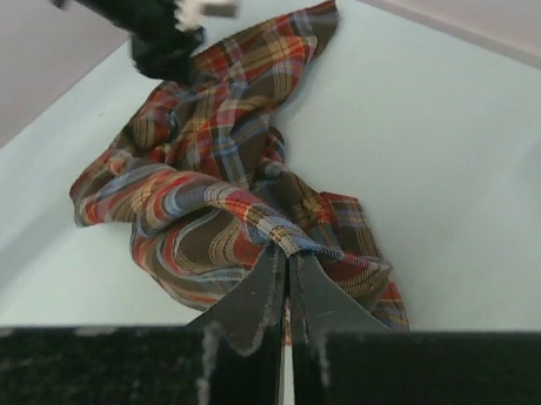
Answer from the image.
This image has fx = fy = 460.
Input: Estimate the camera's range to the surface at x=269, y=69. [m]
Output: 0.602 m.
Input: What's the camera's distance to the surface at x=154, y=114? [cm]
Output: 58.3 cm.
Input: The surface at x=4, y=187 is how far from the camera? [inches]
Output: 27.1 in.
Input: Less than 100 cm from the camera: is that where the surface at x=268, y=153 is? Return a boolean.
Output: True
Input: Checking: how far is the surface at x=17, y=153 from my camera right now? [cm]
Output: 71.9 cm.
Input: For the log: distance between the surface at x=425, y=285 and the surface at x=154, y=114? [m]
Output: 0.379 m.
